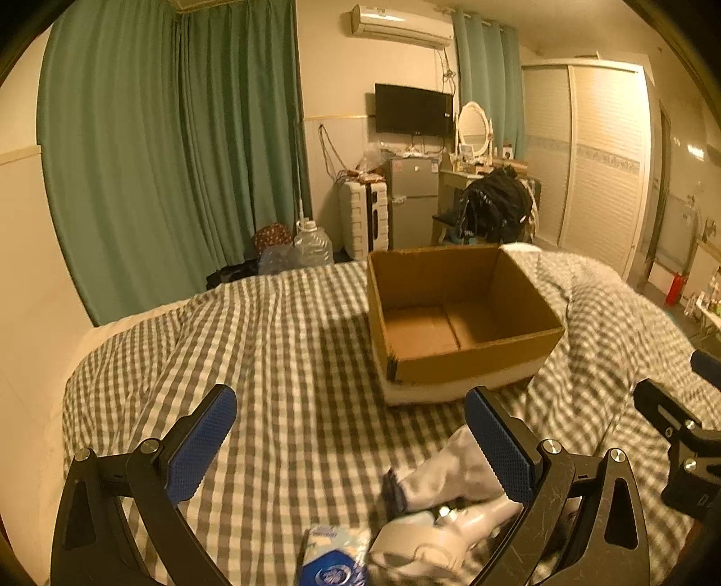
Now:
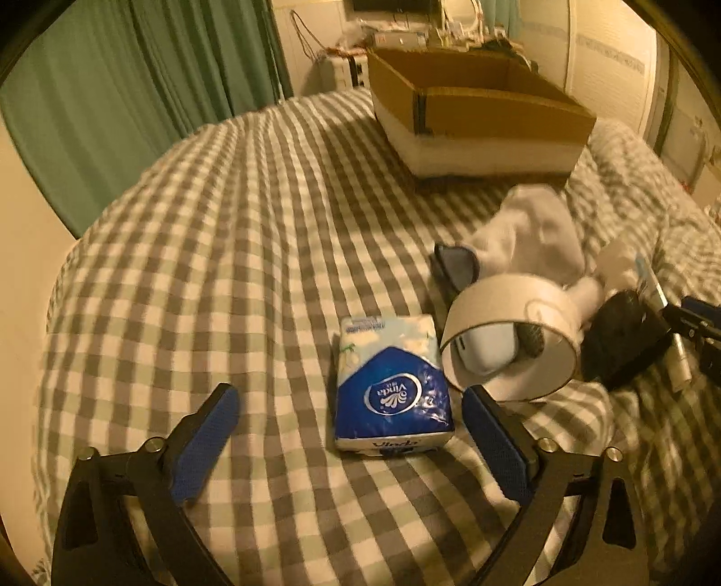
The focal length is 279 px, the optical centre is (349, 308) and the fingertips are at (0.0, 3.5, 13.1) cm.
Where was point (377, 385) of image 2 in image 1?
[324, 570]
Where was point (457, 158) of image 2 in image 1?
[423, 395]
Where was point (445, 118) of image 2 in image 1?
[413, 374]
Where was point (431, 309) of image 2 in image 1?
[376, 517]
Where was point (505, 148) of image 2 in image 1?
[467, 383]
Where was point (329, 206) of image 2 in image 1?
[315, 424]
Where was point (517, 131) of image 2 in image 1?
[479, 370]
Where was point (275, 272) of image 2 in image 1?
[270, 486]
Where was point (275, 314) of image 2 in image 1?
[267, 514]
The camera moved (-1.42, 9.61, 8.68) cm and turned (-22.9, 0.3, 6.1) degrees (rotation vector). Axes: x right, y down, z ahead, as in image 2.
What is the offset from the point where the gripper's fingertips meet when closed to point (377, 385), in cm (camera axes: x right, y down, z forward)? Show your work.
In image 1: (324, 570)
Lens distortion: noticeable, but triangulation still works here
Corrected for the turn = (324, 570) rotated by (22.9, -0.3, -6.1) degrees = (345, 412)
Disparity in x = 345 - 377 = -32 px
Pixels from centre = 345 - 349 = -4 px
Depth = (focal length × move right - pixels from centre × move ahead) / disparity = (279 × (-1.42) - (-4) × 8.68) / (-32) = (-396.18 - (-34.72)) / (-32) = -361.46 / (-32) = 11.3 cm
Right of the camera ≈ 1.2 cm
Down from the camera ≈ 3.3 cm
From the fingertips = (right, down, depth) - fingertips = (1.2, 3.3, 11.3) - (0.0, 3.5, 13.1) = (1.2, -0.2, -1.8) cm
If I closed now, would that point be between the fingertips? yes
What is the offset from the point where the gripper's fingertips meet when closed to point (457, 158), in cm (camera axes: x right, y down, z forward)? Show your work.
In image 1: (423, 395)
Lens distortion: too large to triangulate
Depth by eye ≈ 20.0 cm
Right of the camera ≈ 9.3 cm
Down from the camera ≈ -12.8 cm
From the fingertips = (right, down, depth) - fingertips = (9.3, -12.8, 20.0) - (0.0, 3.5, 13.1) = (9.3, -16.3, 6.9) cm
If I closed now, would that point be between the fingertips? no
